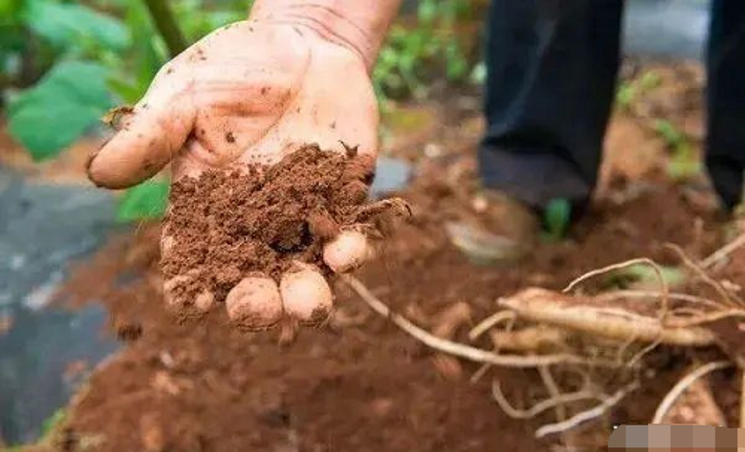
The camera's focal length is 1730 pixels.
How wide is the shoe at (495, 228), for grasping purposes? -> Roughly 0.3 feet.
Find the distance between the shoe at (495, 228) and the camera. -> Roughly 7.4 feet.
